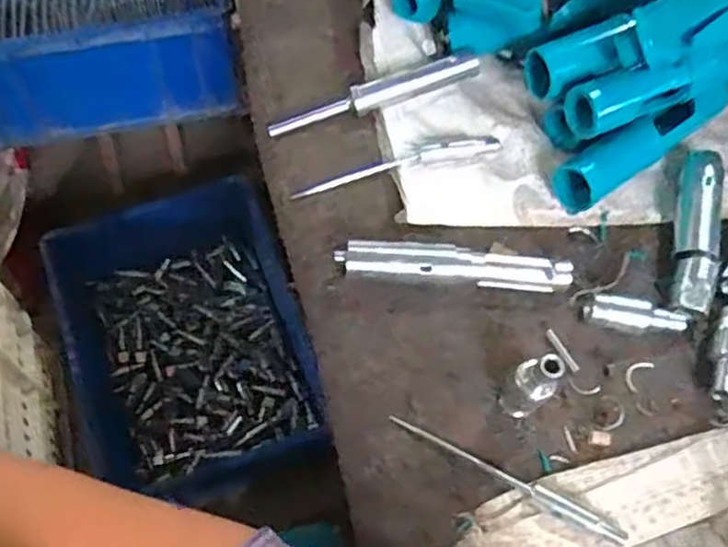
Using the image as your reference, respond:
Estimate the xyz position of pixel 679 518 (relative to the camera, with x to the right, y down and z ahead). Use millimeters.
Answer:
(159, 125, 350)

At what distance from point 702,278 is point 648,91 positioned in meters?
0.11

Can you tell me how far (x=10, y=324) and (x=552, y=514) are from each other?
74.2 cm

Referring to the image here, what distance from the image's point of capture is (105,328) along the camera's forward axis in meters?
0.99

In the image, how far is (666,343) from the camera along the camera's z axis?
402mm

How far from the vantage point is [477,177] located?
44.8cm

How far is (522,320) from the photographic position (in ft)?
1.32

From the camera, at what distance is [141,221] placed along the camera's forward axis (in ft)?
3.20

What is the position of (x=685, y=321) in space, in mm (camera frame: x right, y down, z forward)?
(175, 29, 397)

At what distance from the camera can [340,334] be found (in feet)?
1.30

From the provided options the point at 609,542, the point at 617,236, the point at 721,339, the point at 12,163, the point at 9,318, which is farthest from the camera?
the point at 12,163

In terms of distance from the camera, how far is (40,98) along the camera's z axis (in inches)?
31.82

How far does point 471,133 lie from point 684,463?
0.23 metres

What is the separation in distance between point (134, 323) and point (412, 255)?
698 mm

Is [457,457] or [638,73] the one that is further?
[638,73]

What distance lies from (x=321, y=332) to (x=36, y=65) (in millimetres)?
564

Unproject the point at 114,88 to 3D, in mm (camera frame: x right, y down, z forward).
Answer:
(-288, -206, 824)

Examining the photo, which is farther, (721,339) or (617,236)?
(617,236)

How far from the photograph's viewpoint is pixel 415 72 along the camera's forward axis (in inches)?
18.40

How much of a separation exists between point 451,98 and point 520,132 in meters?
0.05

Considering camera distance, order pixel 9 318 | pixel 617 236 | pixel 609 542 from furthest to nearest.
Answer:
1. pixel 9 318
2. pixel 617 236
3. pixel 609 542

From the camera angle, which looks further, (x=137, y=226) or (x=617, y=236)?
(x=137, y=226)

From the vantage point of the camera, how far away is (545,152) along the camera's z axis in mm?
455
